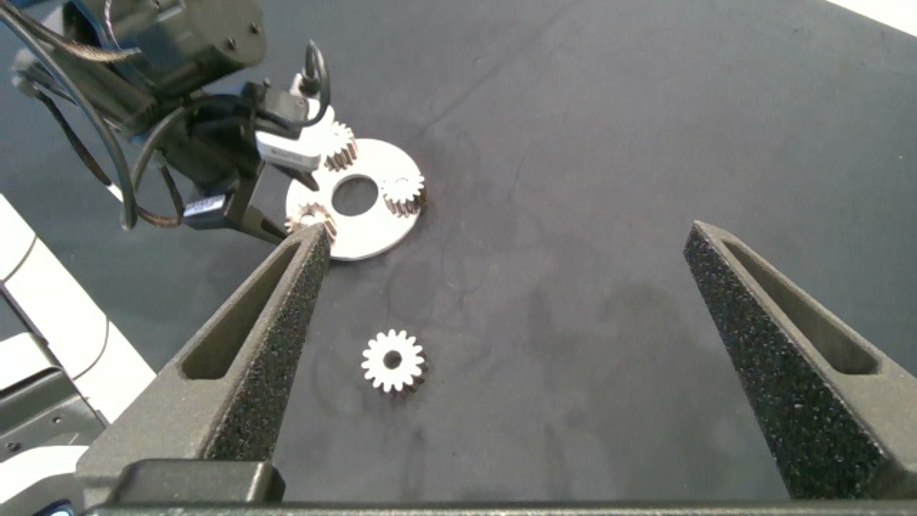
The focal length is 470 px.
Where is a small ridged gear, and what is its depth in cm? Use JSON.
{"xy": [396, 359], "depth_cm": 40.6}
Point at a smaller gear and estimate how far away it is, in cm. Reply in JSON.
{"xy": [403, 191], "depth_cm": 43.9}
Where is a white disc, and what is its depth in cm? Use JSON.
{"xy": [374, 230], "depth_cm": 45.4}
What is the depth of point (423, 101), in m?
0.529
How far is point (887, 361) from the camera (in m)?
0.078
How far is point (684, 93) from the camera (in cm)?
51.7
